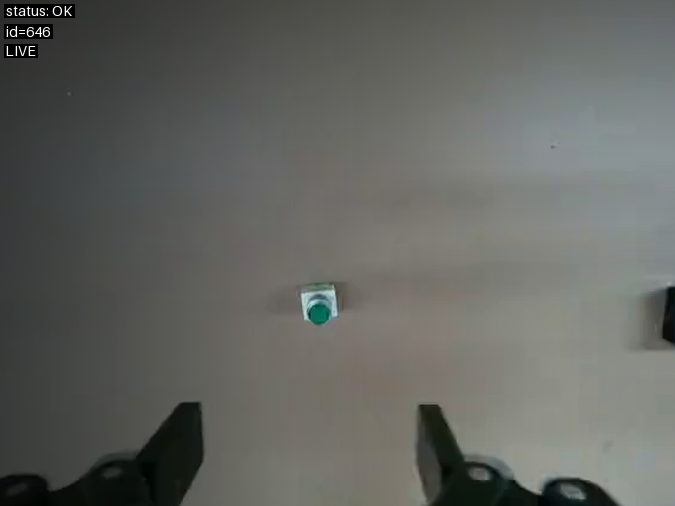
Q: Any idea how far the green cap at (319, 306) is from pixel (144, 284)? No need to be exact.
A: 8 in
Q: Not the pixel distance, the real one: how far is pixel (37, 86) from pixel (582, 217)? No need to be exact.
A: 25 in
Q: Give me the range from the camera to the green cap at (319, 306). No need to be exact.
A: 19 in
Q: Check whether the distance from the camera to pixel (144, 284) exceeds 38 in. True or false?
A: false
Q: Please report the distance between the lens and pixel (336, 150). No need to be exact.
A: 20 in
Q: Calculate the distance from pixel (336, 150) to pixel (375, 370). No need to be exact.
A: 11 in
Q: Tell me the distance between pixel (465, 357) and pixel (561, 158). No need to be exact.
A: 10 in
